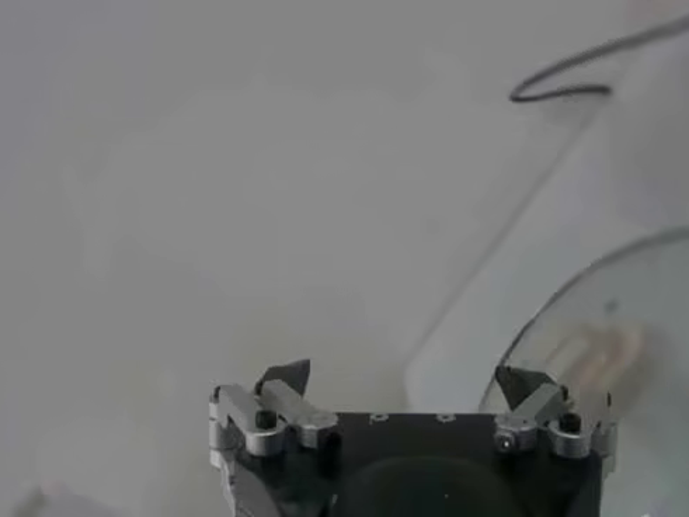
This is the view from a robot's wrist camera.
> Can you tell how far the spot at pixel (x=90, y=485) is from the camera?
67.9 centimeters
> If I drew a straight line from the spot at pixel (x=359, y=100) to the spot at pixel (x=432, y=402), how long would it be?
36.6 centimeters
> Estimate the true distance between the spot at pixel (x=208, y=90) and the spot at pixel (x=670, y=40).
53.2 centimeters
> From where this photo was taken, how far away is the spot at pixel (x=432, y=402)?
51.4 centimeters
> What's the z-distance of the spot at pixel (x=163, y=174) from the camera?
58.7 centimeters
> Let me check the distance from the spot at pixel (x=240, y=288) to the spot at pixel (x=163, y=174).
16.9 centimeters
